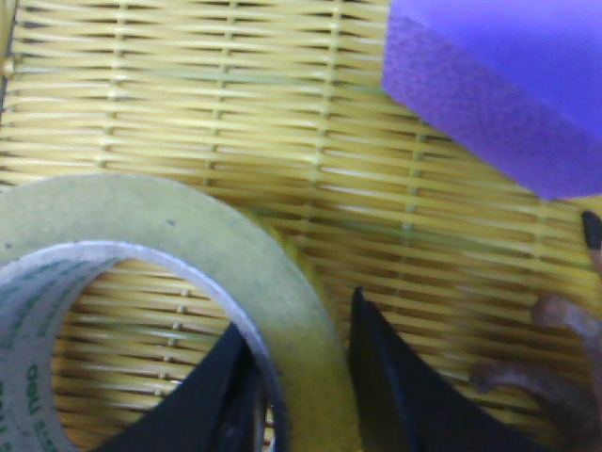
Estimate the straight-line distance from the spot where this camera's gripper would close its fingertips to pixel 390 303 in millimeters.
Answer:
40

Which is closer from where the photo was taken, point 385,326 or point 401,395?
point 401,395

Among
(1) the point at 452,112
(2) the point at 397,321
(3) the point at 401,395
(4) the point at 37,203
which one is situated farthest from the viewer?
(2) the point at 397,321

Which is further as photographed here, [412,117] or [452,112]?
[412,117]

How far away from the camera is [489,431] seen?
64 mm

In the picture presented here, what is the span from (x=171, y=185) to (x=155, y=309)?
0.072 m

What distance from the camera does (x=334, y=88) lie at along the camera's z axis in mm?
151

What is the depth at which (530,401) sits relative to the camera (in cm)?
13.8

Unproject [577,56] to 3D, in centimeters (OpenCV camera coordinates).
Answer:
(5.0, -2.8, 8.3)

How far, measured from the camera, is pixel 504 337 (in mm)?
141

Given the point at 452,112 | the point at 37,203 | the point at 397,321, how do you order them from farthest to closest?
1. the point at 397,321
2. the point at 452,112
3. the point at 37,203

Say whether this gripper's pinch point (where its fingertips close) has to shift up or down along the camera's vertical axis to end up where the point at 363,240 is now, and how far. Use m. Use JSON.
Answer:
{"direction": "up", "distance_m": 0.024}

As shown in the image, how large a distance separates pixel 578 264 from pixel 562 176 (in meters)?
0.043

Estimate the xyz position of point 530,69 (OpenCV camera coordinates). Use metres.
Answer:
(0.043, -0.027, 0.086)

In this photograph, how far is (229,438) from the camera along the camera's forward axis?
7.3cm

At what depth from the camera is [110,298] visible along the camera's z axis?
154mm

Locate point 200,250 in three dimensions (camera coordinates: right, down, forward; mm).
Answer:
(-20, 7, 94)

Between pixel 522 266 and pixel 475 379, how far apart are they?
3.7 cm

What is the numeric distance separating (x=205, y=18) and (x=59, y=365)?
0.125 meters

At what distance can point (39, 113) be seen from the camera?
0.522 feet

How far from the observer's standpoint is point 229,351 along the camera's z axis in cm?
9.0

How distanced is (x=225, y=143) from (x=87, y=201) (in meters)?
0.065

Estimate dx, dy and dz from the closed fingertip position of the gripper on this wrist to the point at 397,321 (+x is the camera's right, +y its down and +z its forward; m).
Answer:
(0.028, 0.001, 0.029)

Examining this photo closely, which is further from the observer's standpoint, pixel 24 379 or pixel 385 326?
pixel 24 379

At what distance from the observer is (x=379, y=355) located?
8.7 cm

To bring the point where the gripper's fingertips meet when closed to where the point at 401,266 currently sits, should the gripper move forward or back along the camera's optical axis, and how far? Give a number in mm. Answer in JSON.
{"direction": "forward", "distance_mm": 30}
